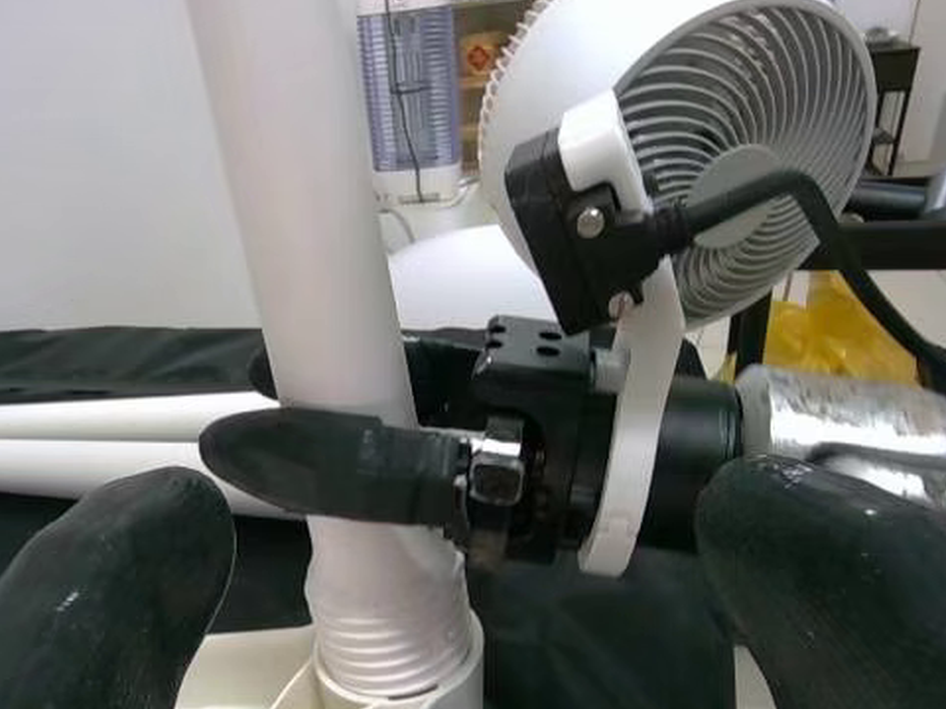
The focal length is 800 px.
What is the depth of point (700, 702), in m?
0.274
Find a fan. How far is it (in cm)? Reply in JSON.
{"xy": [745, 99], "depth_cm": 40.1}
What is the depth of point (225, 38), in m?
0.185
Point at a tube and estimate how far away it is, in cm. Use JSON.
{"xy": [18, 467], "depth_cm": 40.4}
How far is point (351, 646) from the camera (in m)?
0.252
